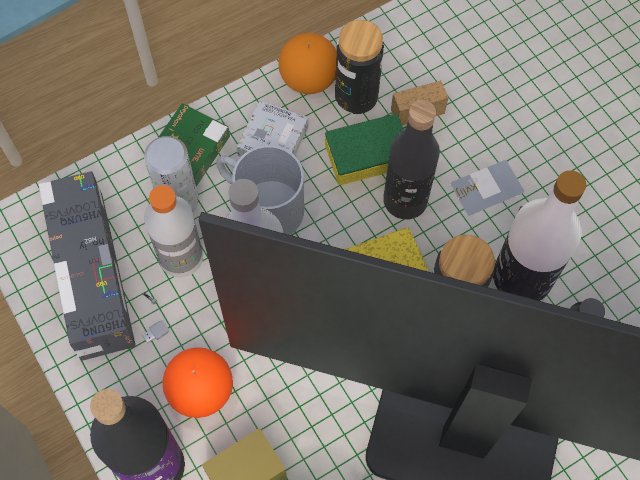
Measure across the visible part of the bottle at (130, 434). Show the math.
True size ~ 8.9 cm
Edge pixels: (90, 434), (171, 434)
Apparent size = 171 - 90 = 81 px
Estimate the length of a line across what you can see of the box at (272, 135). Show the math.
True size ~ 7.6 cm
Edge pixels: (247, 124), (297, 147)
Apparent size = sqrt((297 - 247)**2 + (147 - 124)**2) = 55 px
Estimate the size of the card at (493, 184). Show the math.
True size ~ 8.4 cm
Edge pixels: (459, 199), (514, 176)
Apparent size = sqrt((514 - 459)**2 + (199 - 176)**2) = 60 px
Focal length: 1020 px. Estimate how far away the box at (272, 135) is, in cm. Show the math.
Depth = focal length * true size / apparent size = 1020 * 7.6 / 55 = 140.9 cm
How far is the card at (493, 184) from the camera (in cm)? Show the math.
Depth = focal length * true size / apparent size = 1020 * 8.4 / 60 = 142.8 cm
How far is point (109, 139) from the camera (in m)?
2.44
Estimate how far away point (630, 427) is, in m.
1.03
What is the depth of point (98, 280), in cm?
123.9
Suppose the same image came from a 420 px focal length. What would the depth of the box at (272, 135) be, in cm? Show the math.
Depth = focal length * true size / apparent size = 420 * 7.6 / 55 = 58.0 cm
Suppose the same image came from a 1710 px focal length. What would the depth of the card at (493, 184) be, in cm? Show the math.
Depth = focal length * true size / apparent size = 1710 * 8.4 / 60 = 239.4 cm
